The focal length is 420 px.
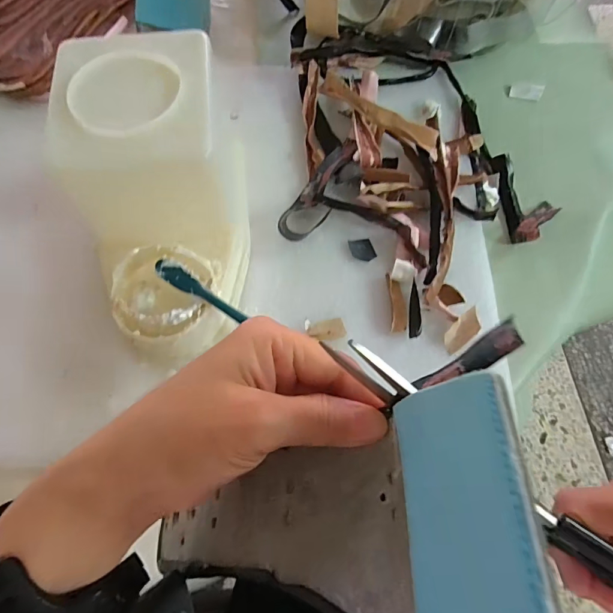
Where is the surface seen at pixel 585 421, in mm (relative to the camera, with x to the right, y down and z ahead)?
(641, 263, 960)

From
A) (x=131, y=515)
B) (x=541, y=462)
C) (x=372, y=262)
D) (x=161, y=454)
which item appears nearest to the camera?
(x=161, y=454)

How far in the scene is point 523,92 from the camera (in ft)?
1.35

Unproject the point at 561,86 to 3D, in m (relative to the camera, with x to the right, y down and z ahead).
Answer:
(0.257, -0.223, 0.410)

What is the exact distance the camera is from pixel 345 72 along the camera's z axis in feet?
1.30

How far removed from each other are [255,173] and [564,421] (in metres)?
0.96

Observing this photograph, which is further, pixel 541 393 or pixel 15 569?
pixel 541 393

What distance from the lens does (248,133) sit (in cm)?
38.1

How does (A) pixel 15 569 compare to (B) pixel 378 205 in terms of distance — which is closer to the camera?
(A) pixel 15 569

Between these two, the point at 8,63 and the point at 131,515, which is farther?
the point at 8,63

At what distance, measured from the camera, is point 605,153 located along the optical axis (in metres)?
0.39

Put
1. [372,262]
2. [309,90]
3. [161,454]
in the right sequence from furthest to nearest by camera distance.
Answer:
[309,90] → [372,262] → [161,454]

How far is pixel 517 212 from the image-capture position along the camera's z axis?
1.162 ft

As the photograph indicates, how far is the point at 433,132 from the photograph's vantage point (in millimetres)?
354

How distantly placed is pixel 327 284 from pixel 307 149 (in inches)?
5.10

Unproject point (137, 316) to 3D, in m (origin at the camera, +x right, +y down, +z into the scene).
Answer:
(-0.108, 0.006, 0.274)

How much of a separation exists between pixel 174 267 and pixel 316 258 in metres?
0.11

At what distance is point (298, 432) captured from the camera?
16.0cm

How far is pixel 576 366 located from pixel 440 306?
2.963 ft

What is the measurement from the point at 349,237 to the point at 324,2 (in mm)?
205

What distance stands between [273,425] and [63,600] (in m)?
0.11

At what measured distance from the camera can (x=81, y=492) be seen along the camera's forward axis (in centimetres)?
16.1

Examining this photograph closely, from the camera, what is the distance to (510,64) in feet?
1.40
